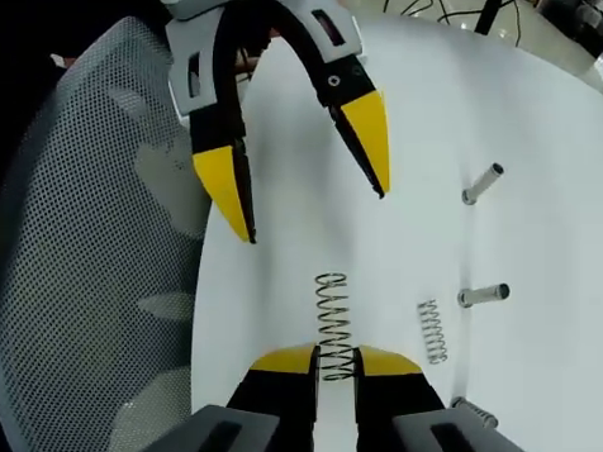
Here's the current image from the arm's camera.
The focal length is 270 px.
The camera is separated from the spot at (229, 315) by 211 mm.
The spot at (179, 199) sits 246 mm from the camera.
The vector from the spot at (365, 274) to the spot at (441, 147) has a length of 157 mm.
Straight-line distance, the spot at (179, 199) to the spot at (308, 166): 131 mm.
